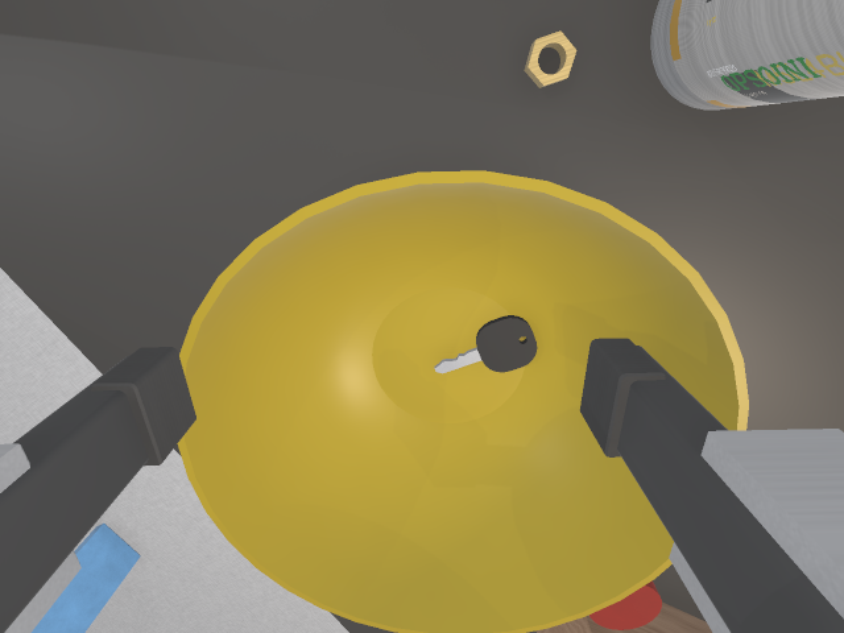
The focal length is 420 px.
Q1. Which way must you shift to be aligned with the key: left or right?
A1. right

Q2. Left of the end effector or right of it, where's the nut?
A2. right

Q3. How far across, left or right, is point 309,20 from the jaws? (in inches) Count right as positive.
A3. -1.4

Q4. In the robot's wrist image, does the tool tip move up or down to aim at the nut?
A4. up

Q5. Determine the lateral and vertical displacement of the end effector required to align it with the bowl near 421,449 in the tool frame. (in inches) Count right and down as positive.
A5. [+0.4, +4.0]

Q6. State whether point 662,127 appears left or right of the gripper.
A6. right

